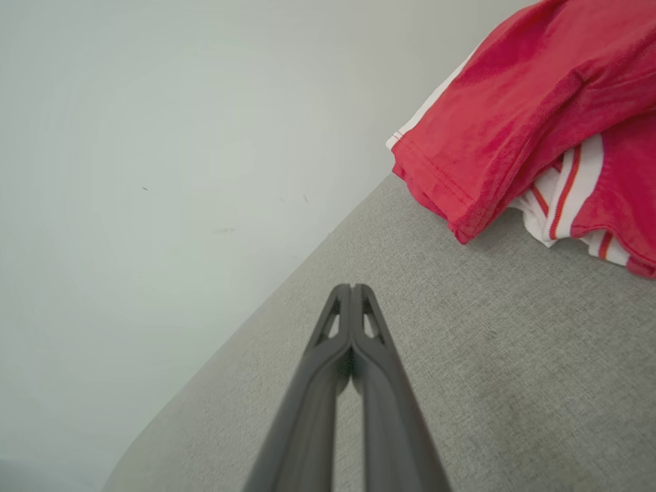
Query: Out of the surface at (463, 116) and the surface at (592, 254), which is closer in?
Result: the surface at (592, 254)
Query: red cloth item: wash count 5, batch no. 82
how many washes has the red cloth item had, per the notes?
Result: The red cloth item has been washed 5 times.
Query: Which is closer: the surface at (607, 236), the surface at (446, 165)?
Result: the surface at (607, 236)
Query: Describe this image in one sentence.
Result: A grey two-fingered gripper with its tips together points over a grey textured surface, with a crumpled red and white garment at the upper right and a plain pale area at the left.
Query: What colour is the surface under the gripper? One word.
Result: Grey
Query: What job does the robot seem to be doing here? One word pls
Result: Folding
